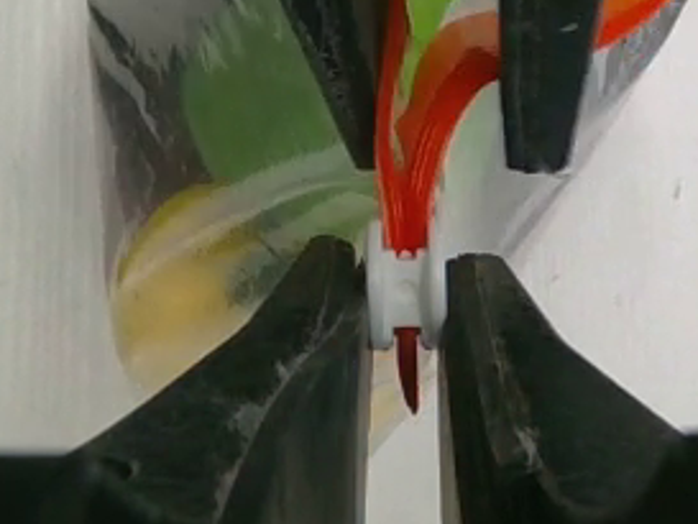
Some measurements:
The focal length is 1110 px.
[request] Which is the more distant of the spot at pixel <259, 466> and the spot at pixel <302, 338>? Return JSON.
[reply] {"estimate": "spot at pixel <302, 338>"}
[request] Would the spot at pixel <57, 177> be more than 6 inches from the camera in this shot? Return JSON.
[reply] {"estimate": true}
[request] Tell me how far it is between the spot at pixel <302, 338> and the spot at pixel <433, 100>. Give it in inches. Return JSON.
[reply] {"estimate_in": 1.8}
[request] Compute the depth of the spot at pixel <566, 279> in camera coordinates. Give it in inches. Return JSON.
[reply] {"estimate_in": 15.8}
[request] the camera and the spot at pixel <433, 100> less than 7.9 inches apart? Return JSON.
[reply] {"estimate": true}
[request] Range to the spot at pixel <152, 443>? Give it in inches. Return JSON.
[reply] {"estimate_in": 3.2}
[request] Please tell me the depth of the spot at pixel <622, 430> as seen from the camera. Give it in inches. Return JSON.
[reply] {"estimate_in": 3.3}
